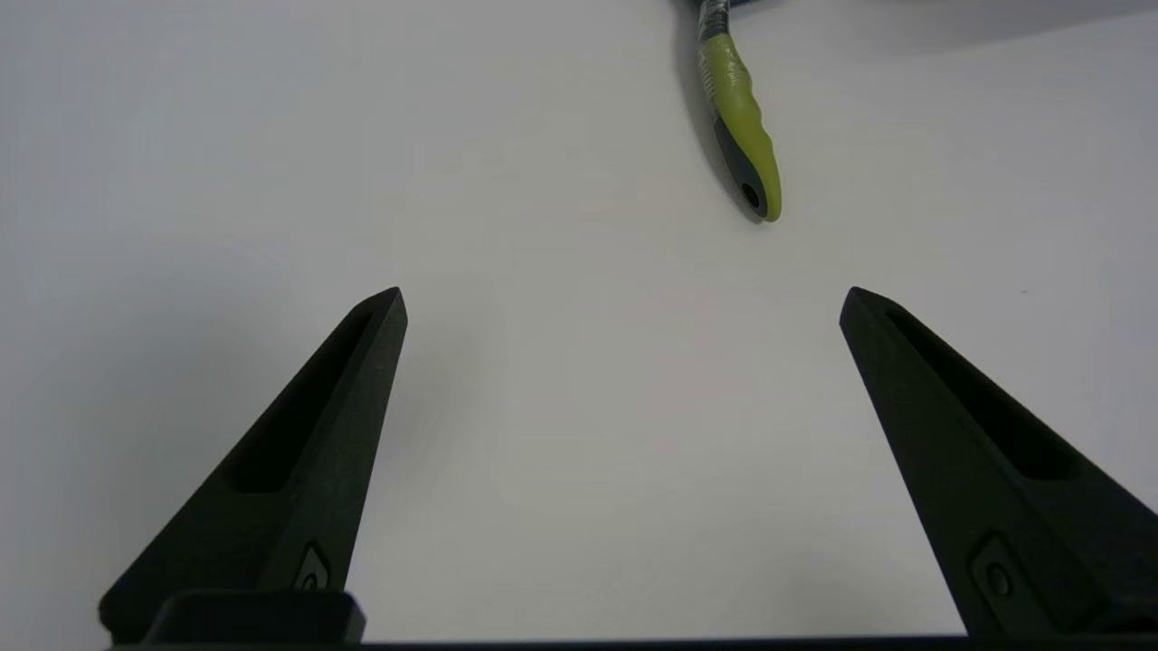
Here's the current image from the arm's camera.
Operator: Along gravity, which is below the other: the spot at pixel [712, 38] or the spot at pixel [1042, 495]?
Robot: spot at pixel [712, 38]
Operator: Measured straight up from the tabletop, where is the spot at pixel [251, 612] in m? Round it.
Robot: 0.26
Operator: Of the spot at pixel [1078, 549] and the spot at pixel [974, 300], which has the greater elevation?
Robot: spot at pixel [1078, 549]
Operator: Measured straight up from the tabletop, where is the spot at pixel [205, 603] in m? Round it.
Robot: 0.26
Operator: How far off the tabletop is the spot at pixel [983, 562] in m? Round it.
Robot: 0.24
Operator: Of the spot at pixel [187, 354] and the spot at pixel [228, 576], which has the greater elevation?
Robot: spot at pixel [228, 576]
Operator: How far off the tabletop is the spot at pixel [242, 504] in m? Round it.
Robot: 0.25
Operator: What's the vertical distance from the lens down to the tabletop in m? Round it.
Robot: 0.32
